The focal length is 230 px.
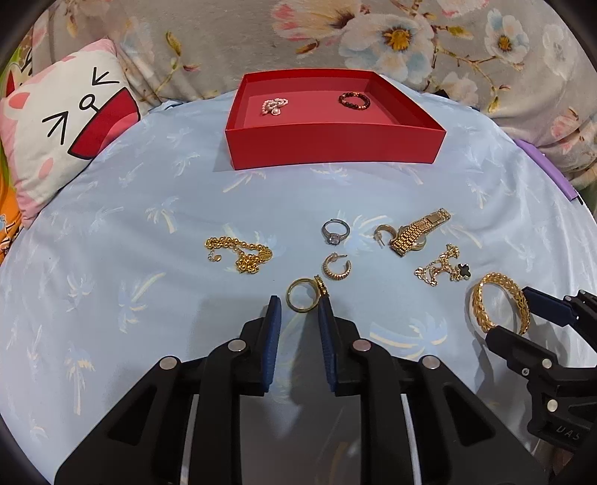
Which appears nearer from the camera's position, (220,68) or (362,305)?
(362,305)

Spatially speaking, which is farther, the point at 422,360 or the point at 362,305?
the point at 362,305

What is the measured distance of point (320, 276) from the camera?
0.143 meters

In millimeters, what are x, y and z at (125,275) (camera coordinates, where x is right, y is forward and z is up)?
(-135, 141, -26)

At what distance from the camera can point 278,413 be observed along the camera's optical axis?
90 millimetres

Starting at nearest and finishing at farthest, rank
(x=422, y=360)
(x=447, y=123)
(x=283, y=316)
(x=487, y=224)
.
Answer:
(x=422, y=360) → (x=283, y=316) → (x=487, y=224) → (x=447, y=123)

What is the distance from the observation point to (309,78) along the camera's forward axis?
342 millimetres

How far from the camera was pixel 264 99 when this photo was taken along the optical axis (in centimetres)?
34.4

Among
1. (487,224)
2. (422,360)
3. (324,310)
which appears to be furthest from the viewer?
(487,224)

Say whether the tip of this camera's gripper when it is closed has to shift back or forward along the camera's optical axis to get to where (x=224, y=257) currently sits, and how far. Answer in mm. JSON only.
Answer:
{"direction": "forward", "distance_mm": 23}

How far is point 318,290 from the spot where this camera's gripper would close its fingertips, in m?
0.014

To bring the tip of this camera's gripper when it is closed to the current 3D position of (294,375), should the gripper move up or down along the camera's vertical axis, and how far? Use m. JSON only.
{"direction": "down", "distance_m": 0.034}

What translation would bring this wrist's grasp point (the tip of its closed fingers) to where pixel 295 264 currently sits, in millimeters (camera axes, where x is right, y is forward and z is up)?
(-2, 19, 20)

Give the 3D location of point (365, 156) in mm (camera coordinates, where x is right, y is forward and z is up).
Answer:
(72, 227, 92)

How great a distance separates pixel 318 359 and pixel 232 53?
1.784ft

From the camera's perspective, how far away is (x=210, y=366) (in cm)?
6.2

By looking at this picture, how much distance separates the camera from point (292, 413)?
90 mm

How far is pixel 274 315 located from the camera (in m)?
0.101

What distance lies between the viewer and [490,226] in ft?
0.563

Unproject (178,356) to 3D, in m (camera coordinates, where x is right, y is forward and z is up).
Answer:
(-0.069, 0.107, -0.066)

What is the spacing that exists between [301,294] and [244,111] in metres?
0.290

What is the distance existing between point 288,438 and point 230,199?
18.4 cm

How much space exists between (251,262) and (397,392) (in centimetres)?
11.9

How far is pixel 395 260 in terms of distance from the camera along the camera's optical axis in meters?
0.151

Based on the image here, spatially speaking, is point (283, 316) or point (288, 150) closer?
point (283, 316)

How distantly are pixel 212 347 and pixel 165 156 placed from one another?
0.266 meters

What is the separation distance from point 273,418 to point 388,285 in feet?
0.342
